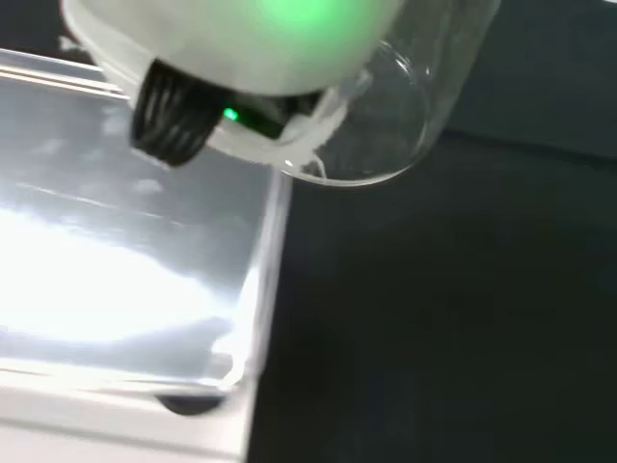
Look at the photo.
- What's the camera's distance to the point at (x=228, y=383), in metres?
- 0.198 m
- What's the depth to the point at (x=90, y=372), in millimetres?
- 193 mm
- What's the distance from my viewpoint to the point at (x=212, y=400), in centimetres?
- 19.5 cm
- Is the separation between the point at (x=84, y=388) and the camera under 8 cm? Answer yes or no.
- no
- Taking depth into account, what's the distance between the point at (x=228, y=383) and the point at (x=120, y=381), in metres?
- 0.034 m
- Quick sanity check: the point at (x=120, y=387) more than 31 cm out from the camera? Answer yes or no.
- no
